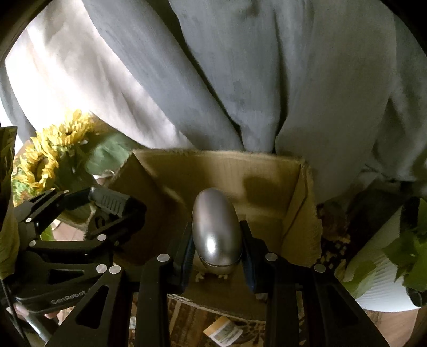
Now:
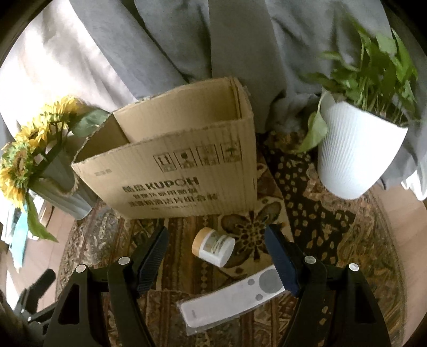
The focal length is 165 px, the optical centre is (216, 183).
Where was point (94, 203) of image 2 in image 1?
hidden
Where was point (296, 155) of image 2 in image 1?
[334, 244]
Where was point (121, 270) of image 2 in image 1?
on the gripper
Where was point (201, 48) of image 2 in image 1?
[271, 96]
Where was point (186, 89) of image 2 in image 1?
[238, 159]
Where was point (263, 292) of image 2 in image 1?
out of view
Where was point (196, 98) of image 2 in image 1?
[247, 172]
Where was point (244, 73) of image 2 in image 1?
[324, 164]
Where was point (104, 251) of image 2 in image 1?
hidden
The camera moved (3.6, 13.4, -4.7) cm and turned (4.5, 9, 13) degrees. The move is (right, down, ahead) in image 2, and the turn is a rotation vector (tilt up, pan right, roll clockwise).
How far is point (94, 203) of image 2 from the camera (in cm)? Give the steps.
In image 1: hidden, so can't triangulate
Depth: about 31.8 cm
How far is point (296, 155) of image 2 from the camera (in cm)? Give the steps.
In image 1: (334, 244)
Lens distortion: too large to triangulate
Depth: about 28.6 cm
